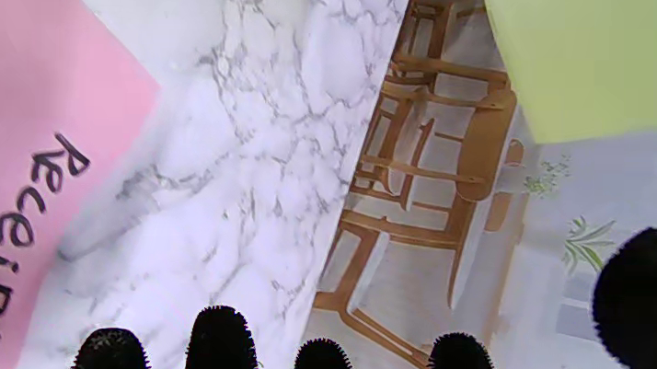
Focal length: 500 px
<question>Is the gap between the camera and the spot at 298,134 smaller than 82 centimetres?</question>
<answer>Yes.</answer>
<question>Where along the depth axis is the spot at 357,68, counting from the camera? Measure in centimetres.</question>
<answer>43.6 centimetres.</answer>
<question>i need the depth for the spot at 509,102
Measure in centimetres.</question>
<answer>74.3 centimetres.</answer>
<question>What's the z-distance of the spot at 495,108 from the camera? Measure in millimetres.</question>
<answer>749 millimetres.</answer>
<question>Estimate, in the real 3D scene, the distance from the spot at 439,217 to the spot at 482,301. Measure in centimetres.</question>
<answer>13.5 centimetres.</answer>
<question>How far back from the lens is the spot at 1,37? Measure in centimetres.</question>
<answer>14.2 centimetres.</answer>
